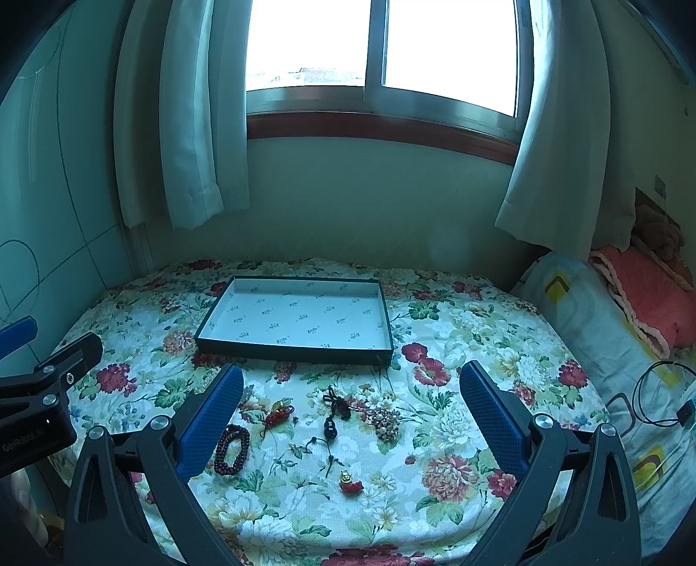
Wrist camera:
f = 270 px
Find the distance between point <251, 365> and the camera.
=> Close to 16 inches.
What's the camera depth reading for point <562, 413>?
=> 12 inches from the camera.
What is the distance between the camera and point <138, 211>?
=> Roughly 22 inches.
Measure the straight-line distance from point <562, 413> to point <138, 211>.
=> 44 inches or so.
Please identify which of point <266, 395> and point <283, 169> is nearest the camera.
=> Point <266, 395> is in front.
